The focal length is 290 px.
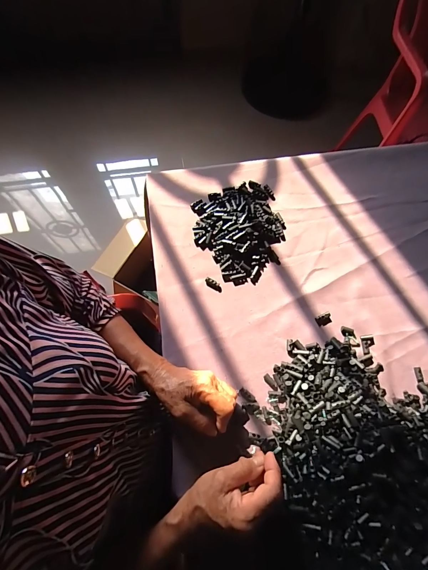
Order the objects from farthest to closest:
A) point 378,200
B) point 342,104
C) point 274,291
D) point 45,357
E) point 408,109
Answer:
point 342,104 → point 408,109 → point 378,200 → point 274,291 → point 45,357

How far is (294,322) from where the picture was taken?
46.0cm

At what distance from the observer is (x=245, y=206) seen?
1.695 ft

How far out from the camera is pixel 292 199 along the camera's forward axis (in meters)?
0.545

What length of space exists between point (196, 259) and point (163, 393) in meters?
0.230

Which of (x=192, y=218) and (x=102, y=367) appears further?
(x=192, y=218)

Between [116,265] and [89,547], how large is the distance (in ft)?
2.353

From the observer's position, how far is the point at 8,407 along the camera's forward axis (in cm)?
19.3

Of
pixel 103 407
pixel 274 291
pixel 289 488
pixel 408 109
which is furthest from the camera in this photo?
pixel 408 109

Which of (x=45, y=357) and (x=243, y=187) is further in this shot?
(x=243, y=187)

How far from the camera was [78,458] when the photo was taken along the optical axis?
9.41 inches

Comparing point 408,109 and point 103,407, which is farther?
point 408,109

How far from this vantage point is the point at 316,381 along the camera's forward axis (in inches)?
16.14

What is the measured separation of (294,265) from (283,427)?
25.6cm

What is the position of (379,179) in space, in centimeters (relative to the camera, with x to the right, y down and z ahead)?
(31.9, -20.5, 55.2)

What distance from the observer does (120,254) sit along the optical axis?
882mm

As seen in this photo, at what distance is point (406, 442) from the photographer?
38.7 cm

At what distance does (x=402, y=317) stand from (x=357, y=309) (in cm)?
7.5

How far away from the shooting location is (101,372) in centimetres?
27.6

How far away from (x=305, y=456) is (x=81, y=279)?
1.285 feet

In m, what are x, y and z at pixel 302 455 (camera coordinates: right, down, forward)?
(0.116, 0.225, 0.376)

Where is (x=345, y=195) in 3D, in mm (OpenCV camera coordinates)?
(254, -173, 552)

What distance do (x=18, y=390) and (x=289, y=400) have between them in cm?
33.9
